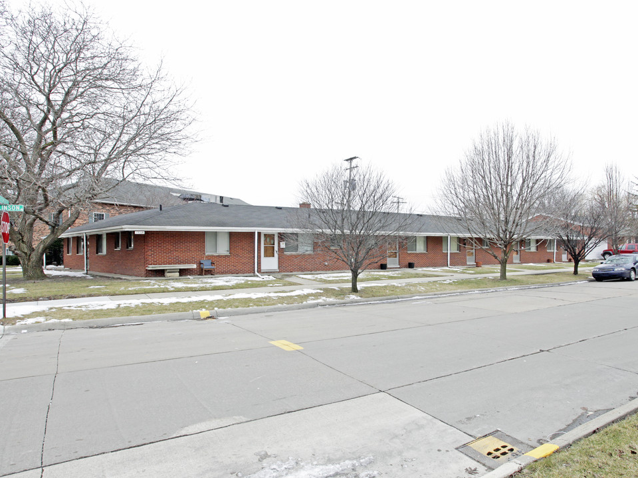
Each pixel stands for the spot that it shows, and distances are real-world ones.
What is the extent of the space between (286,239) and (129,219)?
320 inches

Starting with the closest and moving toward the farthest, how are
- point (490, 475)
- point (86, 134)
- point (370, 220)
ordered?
point (490, 475) → point (370, 220) → point (86, 134)

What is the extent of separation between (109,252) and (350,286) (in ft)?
46.0

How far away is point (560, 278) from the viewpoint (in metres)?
23.6

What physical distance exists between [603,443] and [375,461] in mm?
2032

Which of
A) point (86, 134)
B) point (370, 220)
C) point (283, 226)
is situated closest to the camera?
point (370, 220)

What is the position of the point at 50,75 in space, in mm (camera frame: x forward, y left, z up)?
(18065, 10770, 6590)

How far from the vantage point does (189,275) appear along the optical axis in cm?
2090

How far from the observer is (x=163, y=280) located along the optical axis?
18.8 m

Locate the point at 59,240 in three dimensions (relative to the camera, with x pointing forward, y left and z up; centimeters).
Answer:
(3674, 2121, -14)

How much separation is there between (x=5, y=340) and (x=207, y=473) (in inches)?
291

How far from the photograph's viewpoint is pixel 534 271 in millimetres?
27997

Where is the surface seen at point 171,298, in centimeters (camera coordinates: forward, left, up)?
(1373, 455, -184)

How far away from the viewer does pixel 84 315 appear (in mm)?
10950

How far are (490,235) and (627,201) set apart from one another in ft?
63.6

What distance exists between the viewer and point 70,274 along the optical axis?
80.5 ft

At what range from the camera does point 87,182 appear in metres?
19.2

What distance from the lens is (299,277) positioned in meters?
21.5

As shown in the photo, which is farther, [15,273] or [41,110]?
[15,273]

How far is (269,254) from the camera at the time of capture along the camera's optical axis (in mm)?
23441

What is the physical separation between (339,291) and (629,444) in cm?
1247

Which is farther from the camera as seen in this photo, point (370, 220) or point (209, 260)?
point (209, 260)

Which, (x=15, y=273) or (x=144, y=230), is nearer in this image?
(x=144, y=230)
